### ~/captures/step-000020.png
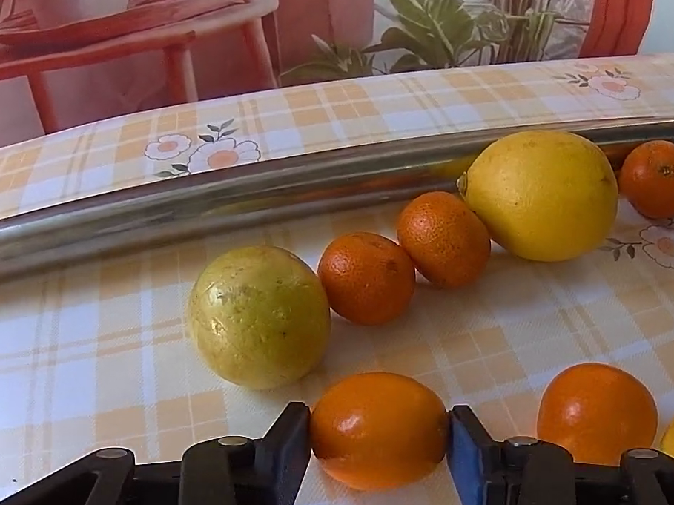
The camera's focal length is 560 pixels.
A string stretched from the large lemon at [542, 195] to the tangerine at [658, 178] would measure 8.1 centimetres.
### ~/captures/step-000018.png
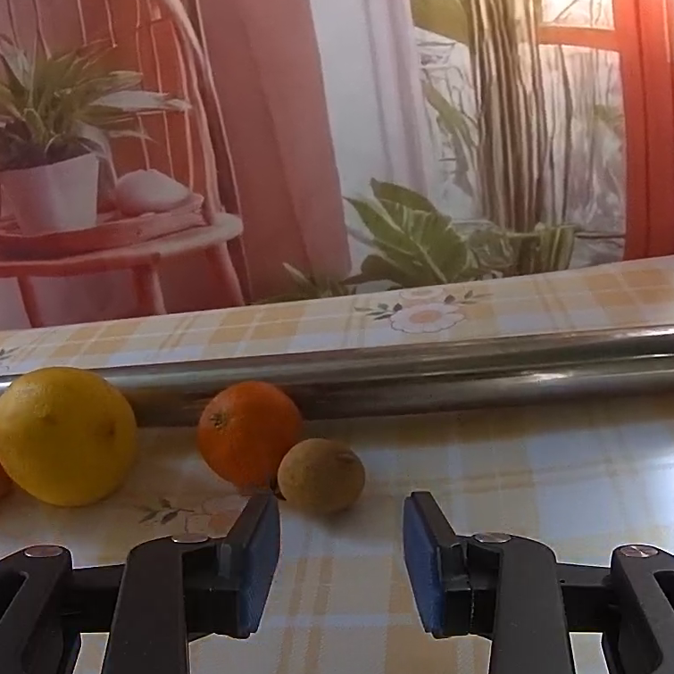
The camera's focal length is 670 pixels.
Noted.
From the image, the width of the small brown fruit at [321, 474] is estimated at 2.9 centimetres.
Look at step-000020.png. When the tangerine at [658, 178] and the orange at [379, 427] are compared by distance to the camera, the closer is the orange.
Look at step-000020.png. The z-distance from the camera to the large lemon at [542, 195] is 19.9 centimetres.
